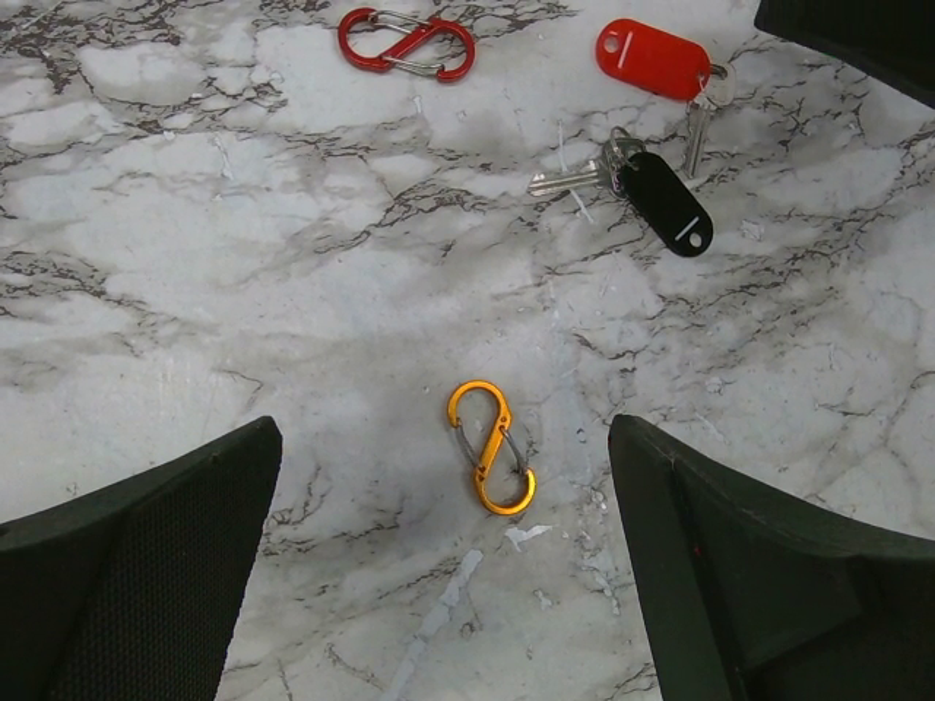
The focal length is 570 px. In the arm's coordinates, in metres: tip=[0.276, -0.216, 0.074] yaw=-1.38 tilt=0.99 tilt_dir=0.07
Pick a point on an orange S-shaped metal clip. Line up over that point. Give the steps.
Orange S-shaped metal clip: pixel (501, 430)
Going straight down, the gripper lands at: (421, 425)
Offset right in the image ~ 0.029 m
Offset up in the image ~ -0.002 m
Image right, in the arm's axes = (cos(yaw), sin(yaw)) = (cos(-1.38), sin(-1.38)) = (0.190, -0.982)
Image up, in the arm's axes = (-sin(yaw), cos(yaw)) = (0.982, 0.190)
Move = offset right * image right + offset up * image up = 0.029 * (0.190, -0.982) + (-0.002) * (0.982, 0.190) = (0.004, -0.029) m
New position = tip + move = (0.276, -0.216) + (0.004, -0.029) = (0.280, -0.245) m
Distance to move = sqrt(0.004**2 + (-0.029)**2) = 0.029 m
Already lined up (within 0.02 m)? 0.029 >= 0.02, so no
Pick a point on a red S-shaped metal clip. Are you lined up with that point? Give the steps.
Red S-shaped metal clip: pixel (430, 28)
Going straight down, the gripper lands at: (421, 425)
Offset right in the image ~ 0.001 m
Offset up in the image ~ 0.149 m
Image right, in the arm's axes = (cos(yaw), sin(yaw)) = (cos(-1.38), sin(-1.38)) = (0.190, -0.982)
Image up, in the arm's axes = (-sin(yaw), cos(yaw)) = (0.982, 0.190)
Move = offset right * image right + offset up * image up = 0.001 * (0.190, -0.982) + 0.149 * (0.982, 0.190) = (0.147, 0.027) m
New position = tip + move = (0.276, -0.216) + (0.147, 0.027) = (0.423, -0.189) m
Distance to move = sqrt(0.147**2 + 0.027**2) = 0.149 m
Lined up (within 0.02 m)? 0.149 >= 0.02, so no
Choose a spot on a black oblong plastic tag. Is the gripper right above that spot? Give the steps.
Black oblong plastic tag: pixel (658, 193)
Going straight down, the gripper lands at: (421, 425)
Offset right in the image ~ 0.093 m
Offset up in the image ~ 0.091 m
Image right, in the arm's axes = (cos(yaw), sin(yaw)) = (cos(-1.38), sin(-1.38)) = (0.190, -0.982)
Image up, in the arm's axes = (-sin(yaw), cos(yaw)) = (0.982, 0.190)
Move = offset right * image right + offset up * image up = 0.093 * (0.190, -0.982) + 0.091 * (0.982, 0.190) = (0.107, -0.074) m
New position = tip + move = (0.276, -0.216) + (0.107, -0.074) = (0.383, -0.290) m
Distance to move = sqrt(0.107**2 + (-0.074)**2) = 0.130 m
Lined up (within 0.02 m)? 0.130 >= 0.02, so no
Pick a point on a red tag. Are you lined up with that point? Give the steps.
Red tag: pixel (637, 54)
Going straight down, the gripper lands at: (421, 425)
Offset right in the image ~ 0.085 m
Offset up in the image ~ 0.148 m
Image right, in the arm's axes = (cos(yaw), sin(yaw)) = (cos(-1.38), sin(-1.38)) = (0.190, -0.982)
Image up, in the arm's axes = (-sin(yaw), cos(yaw)) = (0.982, 0.190)
Move = offset right * image right + offset up * image up = 0.085 * (0.190, -0.982) + 0.148 * (0.982, 0.190) = (0.161, -0.055) m
New position = tip + move = (0.276, -0.216) + (0.161, -0.055) = (0.437, -0.271) m
Distance to move = sqrt(0.161**2 + (-0.055)**2) = 0.170 m
Lined up (within 0.02 m)? 0.170 >= 0.02, so no
